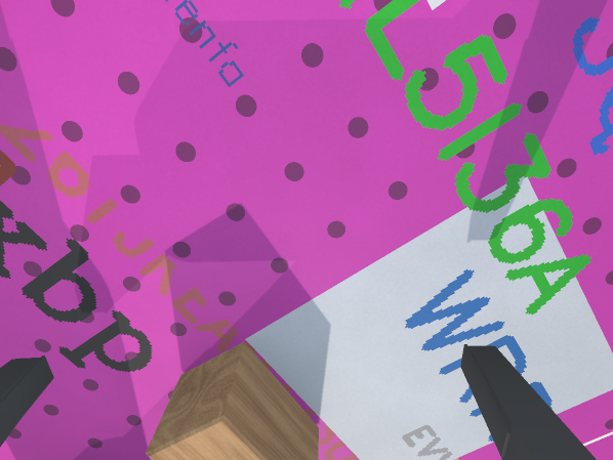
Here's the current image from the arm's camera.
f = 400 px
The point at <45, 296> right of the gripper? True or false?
False

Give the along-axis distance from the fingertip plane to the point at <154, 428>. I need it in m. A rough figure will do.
0.02 m in the pointing direction.

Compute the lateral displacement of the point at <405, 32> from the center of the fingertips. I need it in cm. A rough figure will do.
Just about 4 cm right.

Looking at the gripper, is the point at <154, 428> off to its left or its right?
Left, no doubt.

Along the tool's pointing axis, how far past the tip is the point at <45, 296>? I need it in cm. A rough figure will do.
2 cm ahead.

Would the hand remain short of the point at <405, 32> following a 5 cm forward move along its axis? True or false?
False

